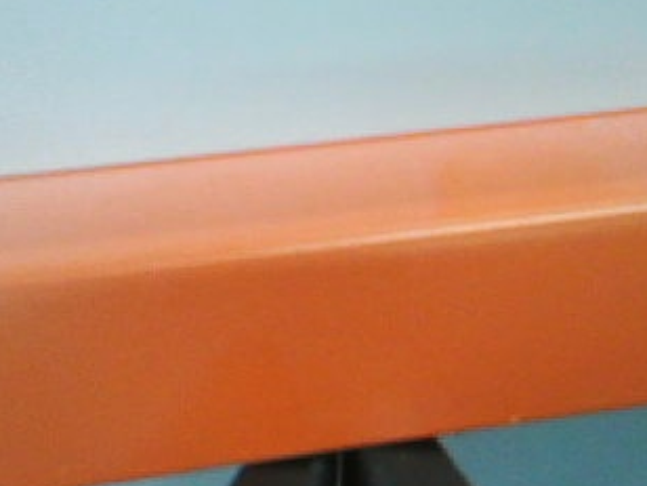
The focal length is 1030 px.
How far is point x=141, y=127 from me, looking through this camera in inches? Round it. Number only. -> 4
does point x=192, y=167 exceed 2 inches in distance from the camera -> yes
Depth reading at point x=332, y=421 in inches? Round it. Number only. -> 4
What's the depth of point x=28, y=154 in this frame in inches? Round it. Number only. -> 4
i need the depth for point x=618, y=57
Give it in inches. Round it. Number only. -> 4
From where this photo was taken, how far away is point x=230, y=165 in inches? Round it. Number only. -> 4
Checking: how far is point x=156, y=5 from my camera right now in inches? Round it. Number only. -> 4
